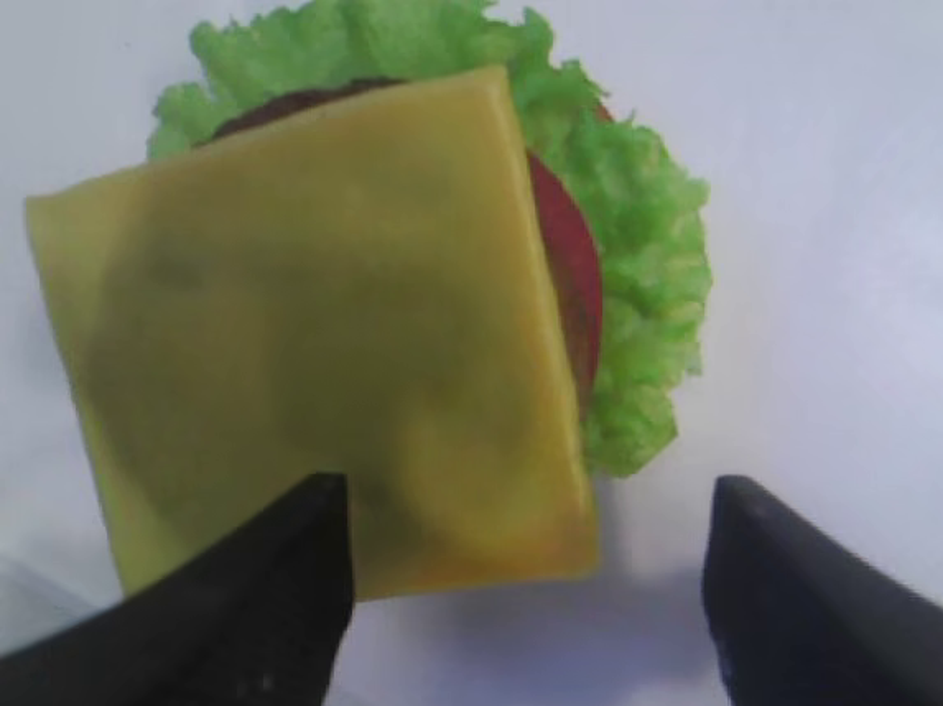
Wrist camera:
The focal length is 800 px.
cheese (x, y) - (315, 329)
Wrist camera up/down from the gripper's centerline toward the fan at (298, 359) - Can't see any fan
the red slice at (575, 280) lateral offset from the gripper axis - 8 mm right
